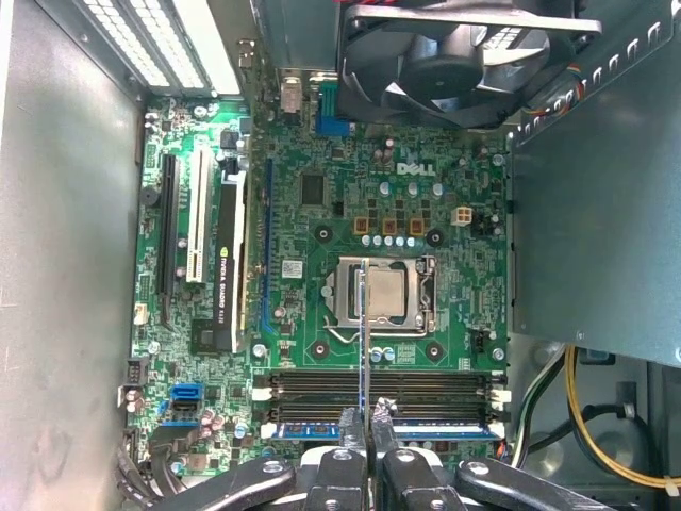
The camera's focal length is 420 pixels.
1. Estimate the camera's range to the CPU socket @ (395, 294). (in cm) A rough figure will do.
About 27 centimeters
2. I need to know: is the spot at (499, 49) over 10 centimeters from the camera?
Yes
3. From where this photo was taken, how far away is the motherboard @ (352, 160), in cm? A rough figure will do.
About 28 centimeters
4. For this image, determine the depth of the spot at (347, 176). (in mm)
About 284 millimeters
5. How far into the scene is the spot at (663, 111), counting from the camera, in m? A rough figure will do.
About 0.17 meters
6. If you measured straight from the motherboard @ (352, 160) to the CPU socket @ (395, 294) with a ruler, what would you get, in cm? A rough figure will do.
About 9 centimeters
